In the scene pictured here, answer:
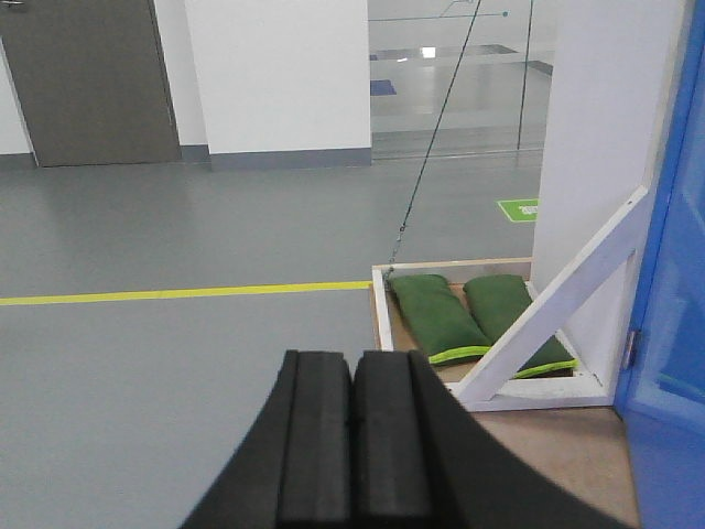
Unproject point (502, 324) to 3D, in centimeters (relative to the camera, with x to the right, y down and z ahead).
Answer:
(43.2, 22.8, 156.2)

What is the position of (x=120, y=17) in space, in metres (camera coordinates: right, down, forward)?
(-1.372, -1.356, 3.272)

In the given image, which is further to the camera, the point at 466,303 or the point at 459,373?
the point at 466,303

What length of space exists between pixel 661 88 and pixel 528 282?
0.956 m

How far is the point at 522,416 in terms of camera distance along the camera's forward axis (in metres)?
1.328

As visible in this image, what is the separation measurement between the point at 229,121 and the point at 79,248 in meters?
1.215

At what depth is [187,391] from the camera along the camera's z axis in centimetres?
153.1

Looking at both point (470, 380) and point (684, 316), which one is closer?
point (684, 316)

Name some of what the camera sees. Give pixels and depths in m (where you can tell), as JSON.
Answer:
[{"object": "thin cable", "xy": [431, 144]}, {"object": "small metal plate", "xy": [630, 348], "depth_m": 1.210}]

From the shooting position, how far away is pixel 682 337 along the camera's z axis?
1000mm

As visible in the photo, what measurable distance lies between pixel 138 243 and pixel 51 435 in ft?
4.029

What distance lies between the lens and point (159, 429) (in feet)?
4.615

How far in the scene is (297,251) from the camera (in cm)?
232.4

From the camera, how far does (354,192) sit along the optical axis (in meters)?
2.953

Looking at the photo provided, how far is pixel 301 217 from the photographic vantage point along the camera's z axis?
2.679m

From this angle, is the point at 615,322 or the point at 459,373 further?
the point at 459,373

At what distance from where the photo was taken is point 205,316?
1.889 meters

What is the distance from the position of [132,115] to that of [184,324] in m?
2.188
